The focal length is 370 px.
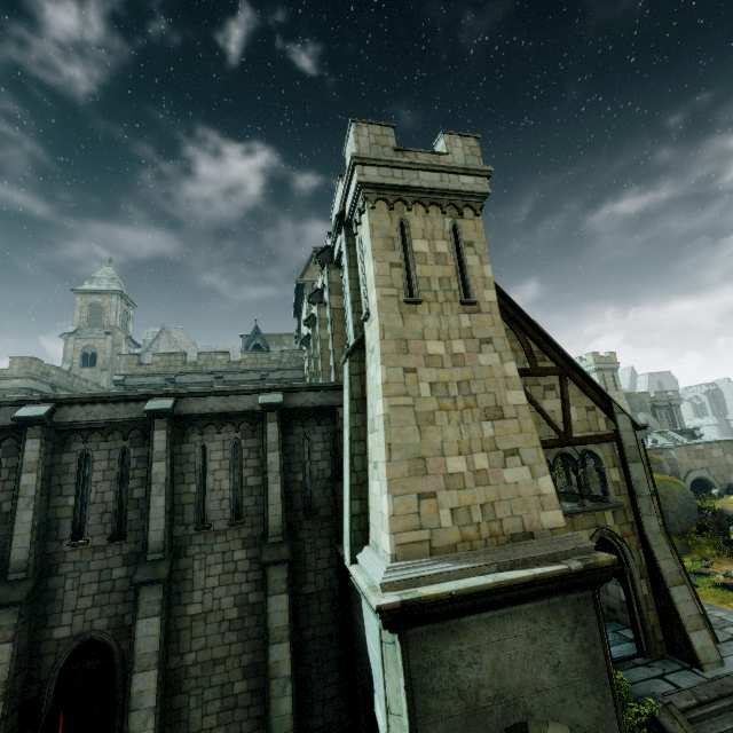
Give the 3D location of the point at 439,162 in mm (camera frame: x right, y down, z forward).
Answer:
(2076, -5835, 10461)

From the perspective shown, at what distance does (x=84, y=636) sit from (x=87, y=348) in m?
46.0

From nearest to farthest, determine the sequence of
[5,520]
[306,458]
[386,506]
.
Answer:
1. [386,506]
2. [5,520]
3. [306,458]

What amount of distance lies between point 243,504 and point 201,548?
5.30 ft

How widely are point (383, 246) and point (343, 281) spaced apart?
3.98 meters

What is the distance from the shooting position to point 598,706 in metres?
7.29

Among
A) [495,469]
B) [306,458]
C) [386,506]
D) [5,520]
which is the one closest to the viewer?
[386,506]

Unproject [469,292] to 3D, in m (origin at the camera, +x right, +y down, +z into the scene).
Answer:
(2.81, -2.03, 10.05)

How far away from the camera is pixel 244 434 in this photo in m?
11.9

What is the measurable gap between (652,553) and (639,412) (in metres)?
44.3

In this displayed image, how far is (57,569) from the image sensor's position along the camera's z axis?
9969 mm

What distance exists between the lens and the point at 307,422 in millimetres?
12453

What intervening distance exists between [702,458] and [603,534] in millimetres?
34166

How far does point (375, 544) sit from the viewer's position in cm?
866

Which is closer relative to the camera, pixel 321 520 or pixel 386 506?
pixel 386 506

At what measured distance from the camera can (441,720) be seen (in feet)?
21.7

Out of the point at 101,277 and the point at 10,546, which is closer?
the point at 10,546

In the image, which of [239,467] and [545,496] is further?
[239,467]

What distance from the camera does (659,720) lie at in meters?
8.66

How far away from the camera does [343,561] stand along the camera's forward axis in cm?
1034

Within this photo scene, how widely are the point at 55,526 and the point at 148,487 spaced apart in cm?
262

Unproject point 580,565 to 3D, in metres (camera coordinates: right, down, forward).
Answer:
(4.45, 4.14, 7.64)

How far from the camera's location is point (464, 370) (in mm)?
9297
